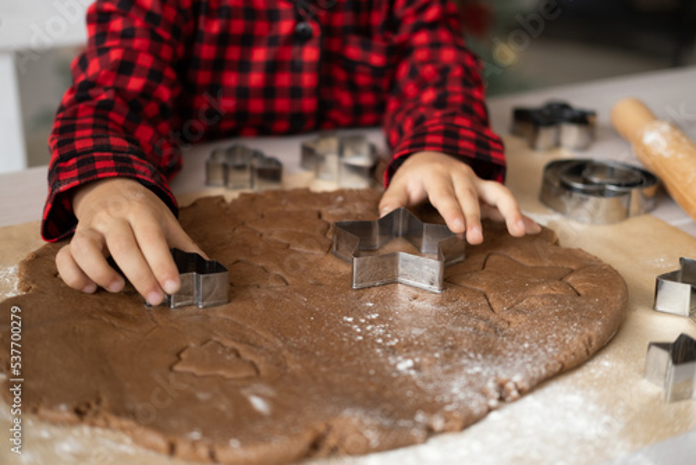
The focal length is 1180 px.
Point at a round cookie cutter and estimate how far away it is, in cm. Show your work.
Location: (597, 190)
Edges: (542, 185), (656, 194)
Size in the image = sqrt((656 - 542)**2 + (194 - 185)**2) = 114 px
Physical size ~ 8.3 cm
Depth = focal length * physical size / size in the image = 1180 * 8.3 / 114 = 85.9 cm
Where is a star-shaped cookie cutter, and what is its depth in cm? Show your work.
Location: (397, 261)
Edges: (331, 247), (464, 256)
Size in the image = sqrt((464 - 331)**2 + (256 - 247)**2) = 133 px
Physical size ~ 8.3 cm
Depth = focal length * physical size / size in the image = 1180 * 8.3 / 133 = 73.6 cm
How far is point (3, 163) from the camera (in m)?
1.15
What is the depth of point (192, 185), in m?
0.88
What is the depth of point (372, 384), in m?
0.62
